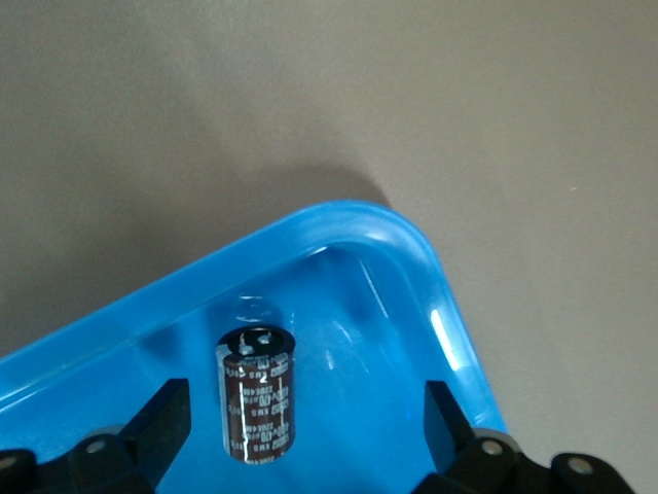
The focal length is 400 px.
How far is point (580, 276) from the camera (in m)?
0.182
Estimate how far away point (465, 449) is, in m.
0.106
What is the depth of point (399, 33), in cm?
14.3
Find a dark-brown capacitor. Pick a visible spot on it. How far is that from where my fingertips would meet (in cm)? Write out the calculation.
Where the fingertips would meet: pixel (307, 402), depth ≈ 16.4 cm
Dark-brown capacitor: pixel (258, 395), depth ≈ 14.7 cm
Ahead = object depth - fingertip depth = 14.7 - 16.4 = -1.7 cm
Right of the fingertips ≈ -1.7 cm
Down from the fingertips ≈ -0.9 cm
Total distance = √(ahead² + right² + down²) = √((-1.7)² + (-1.7)² + (-0.9)²) = 2.6 cm
